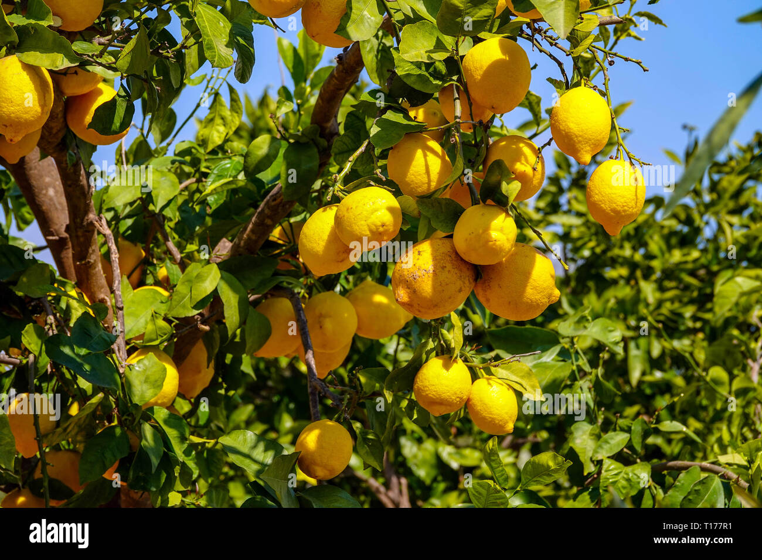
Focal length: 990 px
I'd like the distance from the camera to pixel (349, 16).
106.4 centimetres.
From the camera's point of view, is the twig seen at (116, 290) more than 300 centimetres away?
No.
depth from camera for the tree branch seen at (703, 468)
144.0 centimetres.
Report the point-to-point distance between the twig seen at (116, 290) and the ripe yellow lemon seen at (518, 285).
55.0 centimetres.
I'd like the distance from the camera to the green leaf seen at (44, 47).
108.0 centimetres.
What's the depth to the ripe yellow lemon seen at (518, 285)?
101.8 centimetres.
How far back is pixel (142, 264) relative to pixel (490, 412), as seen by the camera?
48.8 centimetres.
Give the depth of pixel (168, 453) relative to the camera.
124.4 centimetres.
